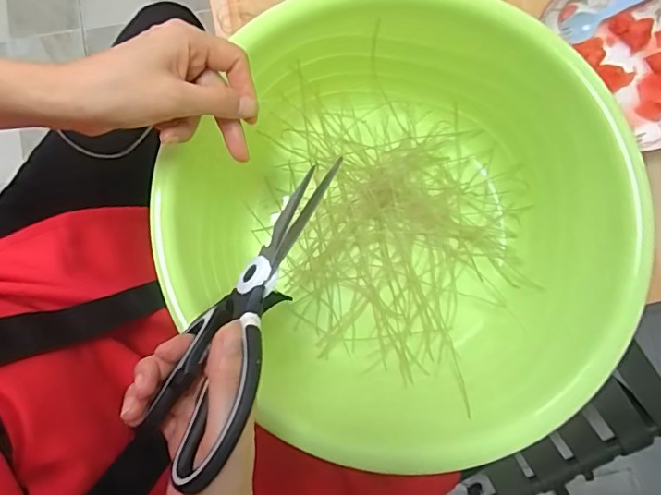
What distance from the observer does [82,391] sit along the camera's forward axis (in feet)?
1.182

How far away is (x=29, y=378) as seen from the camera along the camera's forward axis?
0.329 metres

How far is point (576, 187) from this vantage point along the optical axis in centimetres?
44.1

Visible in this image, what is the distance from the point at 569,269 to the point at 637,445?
0.383 metres

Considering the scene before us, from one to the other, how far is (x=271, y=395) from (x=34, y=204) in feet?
0.970

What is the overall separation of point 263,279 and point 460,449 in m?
0.198

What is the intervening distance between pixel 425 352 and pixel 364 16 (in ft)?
0.957

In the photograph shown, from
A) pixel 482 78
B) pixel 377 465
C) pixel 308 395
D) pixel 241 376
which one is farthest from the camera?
pixel 482 78

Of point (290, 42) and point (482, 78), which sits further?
point (482, 78)

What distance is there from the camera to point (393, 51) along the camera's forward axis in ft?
1.483

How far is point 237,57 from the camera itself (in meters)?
0.312

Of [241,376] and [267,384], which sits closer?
[241,376]

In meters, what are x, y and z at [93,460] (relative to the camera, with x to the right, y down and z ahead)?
(-0.152, 0.136, 0.330)

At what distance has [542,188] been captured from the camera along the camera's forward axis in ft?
1.538

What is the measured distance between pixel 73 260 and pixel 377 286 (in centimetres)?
26.8

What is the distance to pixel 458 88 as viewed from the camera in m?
0.473

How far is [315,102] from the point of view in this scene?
18.82 inches

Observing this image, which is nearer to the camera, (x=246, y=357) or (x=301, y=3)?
(x=246, y=357)

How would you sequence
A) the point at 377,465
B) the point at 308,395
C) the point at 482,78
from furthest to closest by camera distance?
the point at 482,78
the point at 308,395
the point at 377,465

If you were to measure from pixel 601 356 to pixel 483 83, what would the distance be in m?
0.240

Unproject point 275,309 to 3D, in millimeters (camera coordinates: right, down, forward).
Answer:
(-50, 55, 465)

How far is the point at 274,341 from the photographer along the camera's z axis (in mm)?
433

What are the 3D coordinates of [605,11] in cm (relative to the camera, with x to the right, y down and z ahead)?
(27.1, -23.3, 52.6)
